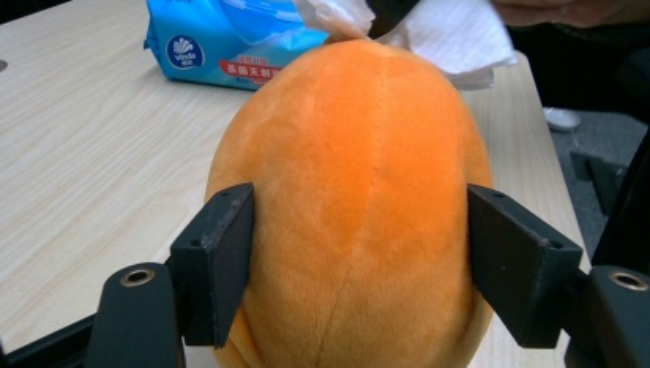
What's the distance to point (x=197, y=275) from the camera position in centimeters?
It's 6.5 cm away.
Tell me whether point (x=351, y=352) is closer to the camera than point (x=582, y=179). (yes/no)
Yes
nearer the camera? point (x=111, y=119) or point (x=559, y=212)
Point (x=559, y=212) is closer to the camera.
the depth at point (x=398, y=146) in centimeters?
I'd say 8.2 cm.
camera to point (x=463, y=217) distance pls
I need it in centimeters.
About 8.7 cm.
